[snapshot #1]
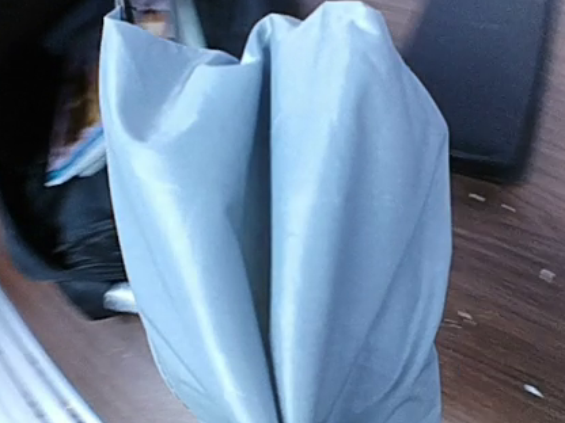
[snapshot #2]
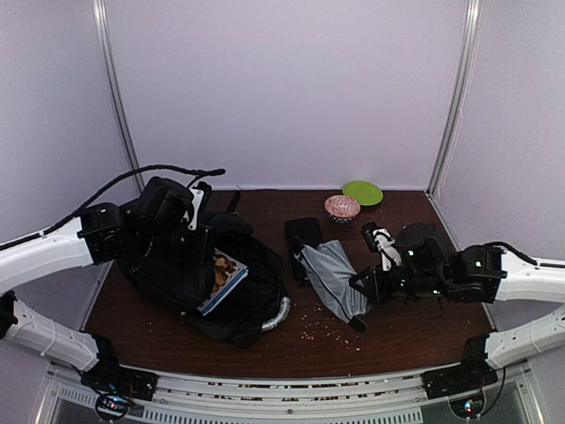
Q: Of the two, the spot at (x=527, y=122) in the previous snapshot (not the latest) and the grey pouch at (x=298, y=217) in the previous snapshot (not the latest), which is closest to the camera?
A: The grey pouch at (x=298, y=217) in the previous snapshot (not the latest).
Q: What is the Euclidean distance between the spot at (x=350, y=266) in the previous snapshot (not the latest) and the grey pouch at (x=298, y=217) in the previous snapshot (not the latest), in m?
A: ~0.015 m.
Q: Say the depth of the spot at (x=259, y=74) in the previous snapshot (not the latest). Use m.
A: ~0.102 m.
